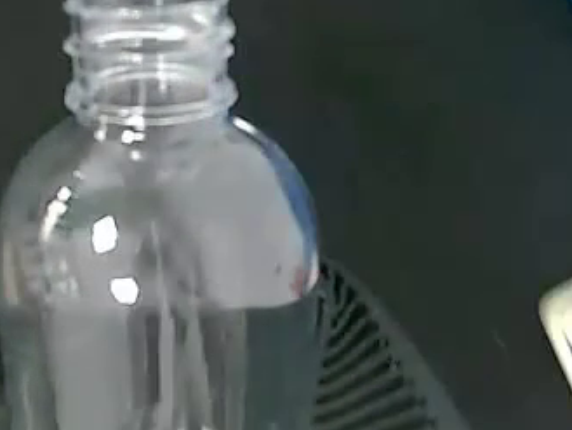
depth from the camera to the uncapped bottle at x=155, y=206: 10.5 centimetres.
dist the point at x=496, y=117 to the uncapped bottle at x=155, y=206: 20.4 centimetres.
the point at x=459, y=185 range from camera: 27.8 centimetres.
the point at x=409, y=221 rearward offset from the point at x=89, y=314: 16.7 centimetres.
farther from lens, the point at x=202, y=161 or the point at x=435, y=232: The point at x=435, y=232.
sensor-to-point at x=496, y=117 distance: 28.5 centimetres.
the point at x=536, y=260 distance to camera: 28.2 centimetres.
